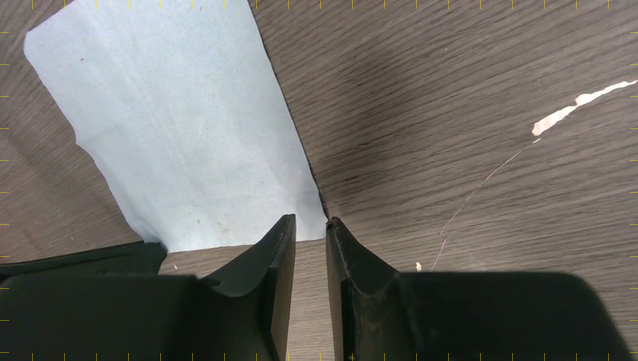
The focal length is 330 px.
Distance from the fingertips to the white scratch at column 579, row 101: 109 mm.
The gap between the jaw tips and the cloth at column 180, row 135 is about 79 mm.
